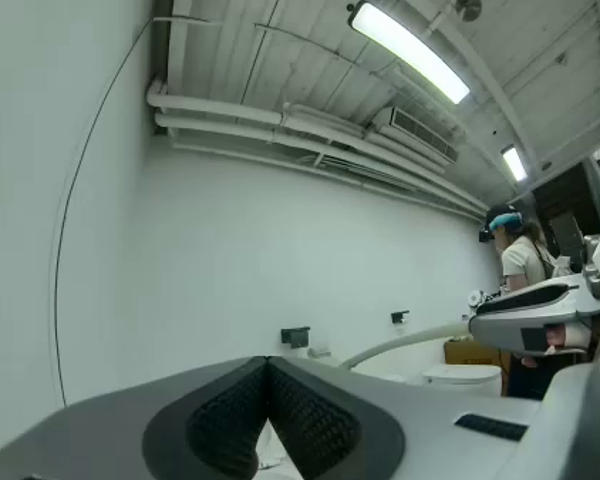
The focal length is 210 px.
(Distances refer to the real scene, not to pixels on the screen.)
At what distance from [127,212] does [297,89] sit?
161.5 centimetres

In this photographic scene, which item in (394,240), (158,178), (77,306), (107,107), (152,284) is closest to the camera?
(77,306)

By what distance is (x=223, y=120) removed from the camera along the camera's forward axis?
5.059ft

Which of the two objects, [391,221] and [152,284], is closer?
[152,284]

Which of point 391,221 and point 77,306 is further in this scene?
point 391,221

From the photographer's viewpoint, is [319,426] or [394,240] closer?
[319,426]

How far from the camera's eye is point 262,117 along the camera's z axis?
138.6 cm

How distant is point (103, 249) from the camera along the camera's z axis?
2.441 ft

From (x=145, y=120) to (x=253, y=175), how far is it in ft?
3.123

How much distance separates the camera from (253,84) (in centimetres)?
151.2

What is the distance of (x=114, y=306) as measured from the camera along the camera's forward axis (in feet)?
2.771

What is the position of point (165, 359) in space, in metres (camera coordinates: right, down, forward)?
(-0.737, 0.671, 0.953)

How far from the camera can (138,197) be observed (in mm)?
1234

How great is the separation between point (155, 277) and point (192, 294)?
0.253 meters

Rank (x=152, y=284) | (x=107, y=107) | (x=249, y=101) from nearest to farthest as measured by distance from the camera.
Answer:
(x=107, y=107) < (x=152, y=284) < (x=249, y=101)

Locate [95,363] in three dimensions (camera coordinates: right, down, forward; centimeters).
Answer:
(-81.9, 50.5, 56.1)

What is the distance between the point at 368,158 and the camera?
2017 mm

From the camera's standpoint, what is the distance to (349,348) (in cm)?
147.4

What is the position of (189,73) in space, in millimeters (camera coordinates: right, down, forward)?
(-797, -1296, 1285)

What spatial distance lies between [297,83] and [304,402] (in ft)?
6.612

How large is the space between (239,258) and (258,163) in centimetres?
91.3

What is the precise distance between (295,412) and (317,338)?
145.8 cm

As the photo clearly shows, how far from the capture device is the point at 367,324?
5.348 ft
